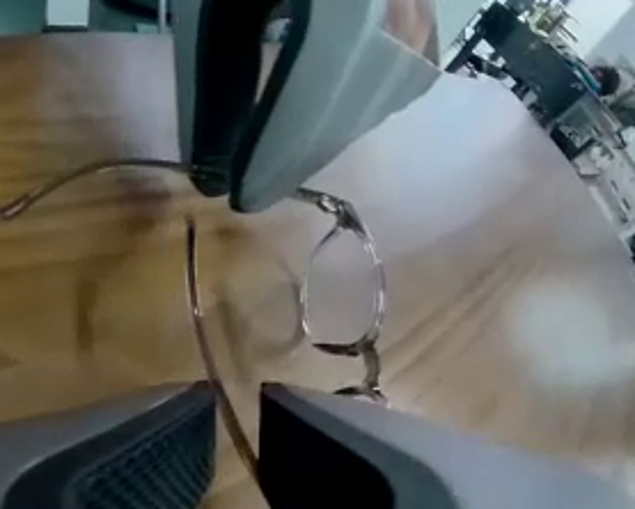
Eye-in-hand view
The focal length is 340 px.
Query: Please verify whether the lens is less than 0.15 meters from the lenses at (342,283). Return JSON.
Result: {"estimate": false}
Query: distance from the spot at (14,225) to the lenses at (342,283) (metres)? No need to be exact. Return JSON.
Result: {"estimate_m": 0.17}
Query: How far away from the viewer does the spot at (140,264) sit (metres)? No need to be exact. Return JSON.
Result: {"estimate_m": 0.14}
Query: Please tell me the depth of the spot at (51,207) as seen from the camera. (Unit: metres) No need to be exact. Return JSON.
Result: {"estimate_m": 0.12}
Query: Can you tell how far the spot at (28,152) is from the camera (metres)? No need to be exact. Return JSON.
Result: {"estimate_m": 0.13}
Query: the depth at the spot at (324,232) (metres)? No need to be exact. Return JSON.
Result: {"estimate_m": 0.21}
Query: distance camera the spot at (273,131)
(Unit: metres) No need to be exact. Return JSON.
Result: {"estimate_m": 0.10}
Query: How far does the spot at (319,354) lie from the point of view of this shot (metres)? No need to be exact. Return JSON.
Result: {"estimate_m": 0.17}
